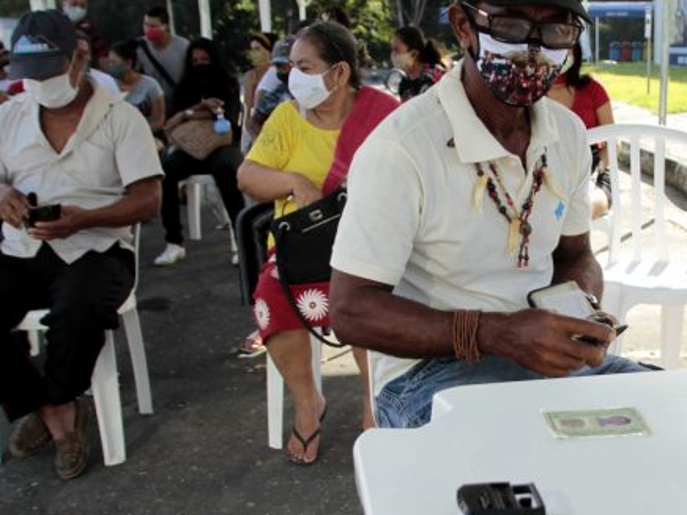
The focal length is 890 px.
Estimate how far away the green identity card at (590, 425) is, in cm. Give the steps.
Endpoints: (546, 424), (645, 420)
True size ≈ 15.7 cm
Size in the image = √((645 − 546)² + (424 − 420)²) = 99 px
Distance from the camera = focal length × true size ÷ size in the image = 890 × 15.7 ÷ 99 = 141.1 cm
